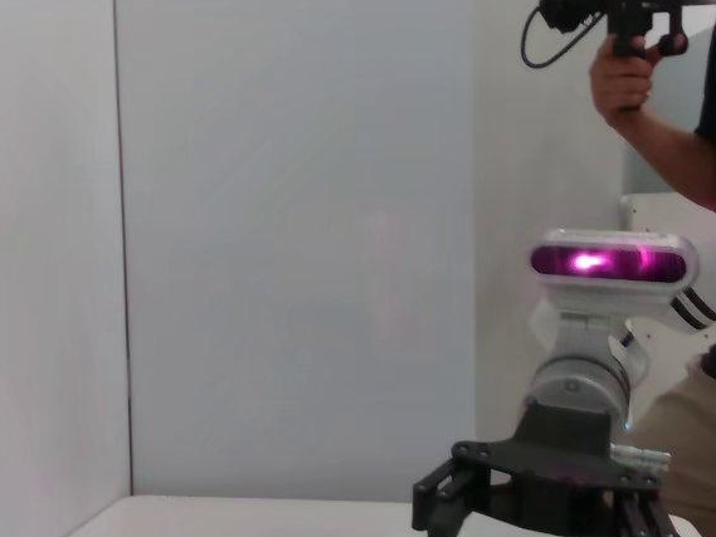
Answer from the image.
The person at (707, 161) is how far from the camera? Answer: 90.6 centimetres
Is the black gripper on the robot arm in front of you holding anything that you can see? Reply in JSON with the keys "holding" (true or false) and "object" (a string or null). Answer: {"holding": false, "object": null}
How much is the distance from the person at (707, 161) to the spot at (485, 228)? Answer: 53.2 centimetres
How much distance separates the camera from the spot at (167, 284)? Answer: 84.4 centimetres
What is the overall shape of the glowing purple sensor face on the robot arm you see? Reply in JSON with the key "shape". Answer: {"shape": "rounded rectangle"}
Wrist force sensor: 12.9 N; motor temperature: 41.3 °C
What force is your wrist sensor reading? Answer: My wrist force sensor is reading 12.9 N.
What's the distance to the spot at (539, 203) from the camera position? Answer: 141.8 centimetres
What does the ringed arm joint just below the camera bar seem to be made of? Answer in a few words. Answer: Metal, by the look of it
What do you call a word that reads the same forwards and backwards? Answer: A palindrome
